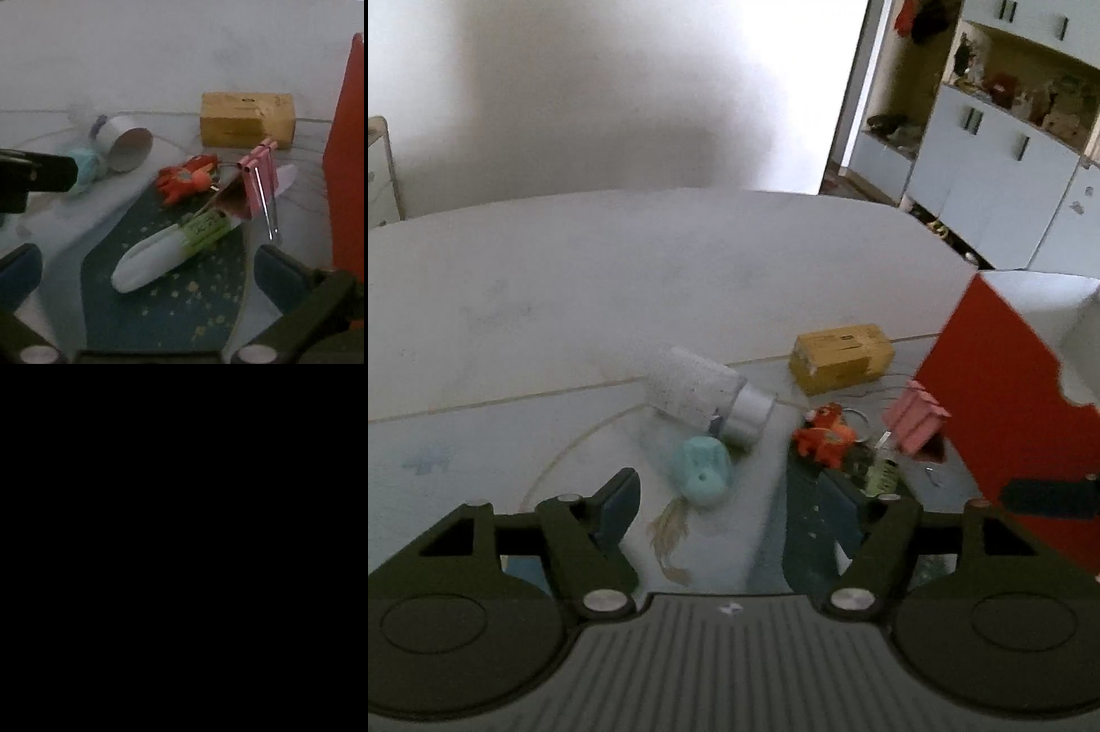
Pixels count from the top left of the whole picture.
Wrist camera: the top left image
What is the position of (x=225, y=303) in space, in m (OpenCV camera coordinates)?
(0.024, 0.067, 0.196)

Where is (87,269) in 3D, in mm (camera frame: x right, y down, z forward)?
(-55, 52, 212)

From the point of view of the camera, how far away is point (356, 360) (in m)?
0.054

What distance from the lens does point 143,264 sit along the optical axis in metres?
0.196

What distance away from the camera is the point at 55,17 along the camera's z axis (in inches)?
17.35

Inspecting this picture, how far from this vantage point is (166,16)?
41.8 cm

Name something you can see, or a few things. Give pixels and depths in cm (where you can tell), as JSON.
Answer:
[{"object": "binder clip", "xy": [257, 183]}, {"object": "white-and-green marker", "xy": [177, 253], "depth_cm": 20.2}]

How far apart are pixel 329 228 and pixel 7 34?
0.442m

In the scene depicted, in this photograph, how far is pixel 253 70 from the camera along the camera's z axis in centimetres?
33.9

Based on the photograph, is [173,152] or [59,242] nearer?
[59,242]

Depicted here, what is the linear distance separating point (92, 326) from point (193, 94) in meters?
0.212

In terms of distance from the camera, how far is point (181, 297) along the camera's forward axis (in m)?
0.196

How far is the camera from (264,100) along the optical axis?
26.1 centimetres

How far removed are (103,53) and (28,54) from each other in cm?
9.7

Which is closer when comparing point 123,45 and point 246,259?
point 246,259

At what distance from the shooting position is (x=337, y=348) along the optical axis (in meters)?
0.058

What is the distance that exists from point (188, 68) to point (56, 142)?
0.474 feet

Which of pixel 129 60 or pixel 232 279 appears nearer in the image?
pixel 232 279
